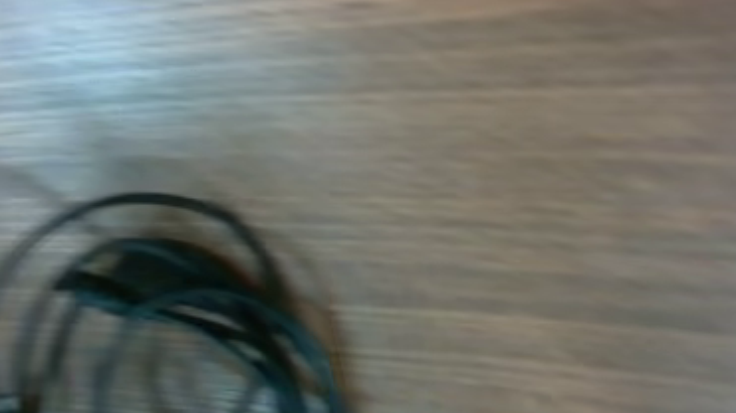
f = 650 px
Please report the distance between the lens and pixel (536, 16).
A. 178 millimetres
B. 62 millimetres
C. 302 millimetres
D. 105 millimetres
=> A.
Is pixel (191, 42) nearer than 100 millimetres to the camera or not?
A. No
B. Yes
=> A.
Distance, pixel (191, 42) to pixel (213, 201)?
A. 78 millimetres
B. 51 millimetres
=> B.
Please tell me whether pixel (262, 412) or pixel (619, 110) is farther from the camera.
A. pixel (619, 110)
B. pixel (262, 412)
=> B.
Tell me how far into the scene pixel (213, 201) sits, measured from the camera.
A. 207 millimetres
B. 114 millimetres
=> A.
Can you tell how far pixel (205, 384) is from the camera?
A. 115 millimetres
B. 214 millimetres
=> B.
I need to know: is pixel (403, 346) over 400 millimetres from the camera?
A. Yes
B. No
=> B.
